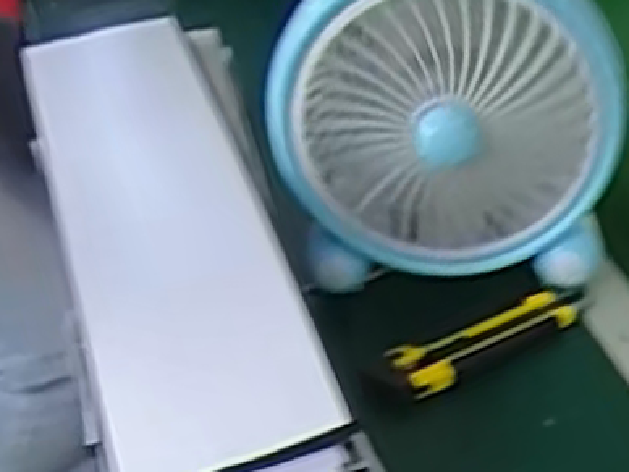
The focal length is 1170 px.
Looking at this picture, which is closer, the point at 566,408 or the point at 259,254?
the point at 566,408

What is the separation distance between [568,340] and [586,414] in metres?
0.076

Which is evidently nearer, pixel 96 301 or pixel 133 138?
pixel 133 138

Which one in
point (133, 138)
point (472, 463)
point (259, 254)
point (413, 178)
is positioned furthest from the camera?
point (259, 254)

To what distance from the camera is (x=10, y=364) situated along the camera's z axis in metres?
1.254

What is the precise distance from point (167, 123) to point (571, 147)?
0.433 metres

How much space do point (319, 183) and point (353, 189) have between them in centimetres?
2.3

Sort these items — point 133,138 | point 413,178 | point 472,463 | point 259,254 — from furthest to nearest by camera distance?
point 259,254
point 133,138
point 413,178
point 472,463

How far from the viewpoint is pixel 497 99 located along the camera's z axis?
69.4cm

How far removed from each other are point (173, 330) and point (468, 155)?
23.42 inches

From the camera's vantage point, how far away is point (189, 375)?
1.264m

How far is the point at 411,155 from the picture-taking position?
2.325 ft

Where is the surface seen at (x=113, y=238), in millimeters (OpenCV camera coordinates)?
(-192, 3, 1182)

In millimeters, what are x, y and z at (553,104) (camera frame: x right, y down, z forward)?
(145, -81, 703)

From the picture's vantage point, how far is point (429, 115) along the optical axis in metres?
0.686

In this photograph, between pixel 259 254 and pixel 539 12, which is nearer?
pixel 539 12

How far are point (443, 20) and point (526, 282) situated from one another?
0.179m

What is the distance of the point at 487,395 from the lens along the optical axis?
0.692 meters

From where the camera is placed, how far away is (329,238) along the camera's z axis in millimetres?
755

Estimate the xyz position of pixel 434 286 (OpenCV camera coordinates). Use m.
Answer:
(0.078, 0.033, 0.762)

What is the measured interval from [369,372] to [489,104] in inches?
6.92

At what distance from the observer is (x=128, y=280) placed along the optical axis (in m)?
1.224

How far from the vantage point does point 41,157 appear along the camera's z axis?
1098 millimetres
